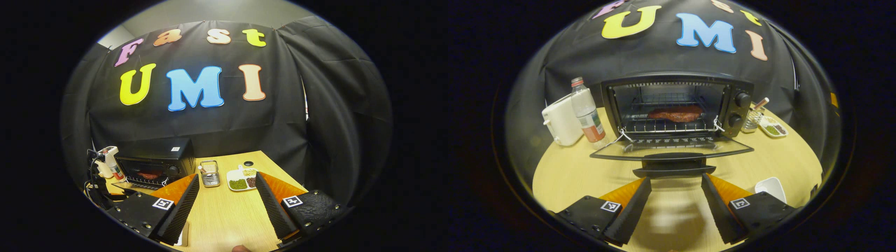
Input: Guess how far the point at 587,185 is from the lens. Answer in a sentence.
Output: It's roughly 17.3 cm from the lens.
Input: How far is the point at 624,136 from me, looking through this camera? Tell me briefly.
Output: Roughly 27.7 cm.
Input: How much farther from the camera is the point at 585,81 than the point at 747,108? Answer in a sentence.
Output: The point at 585,81 sits 18.7 cm further back.
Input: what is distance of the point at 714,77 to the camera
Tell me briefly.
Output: Estimated at 20.7 cm.
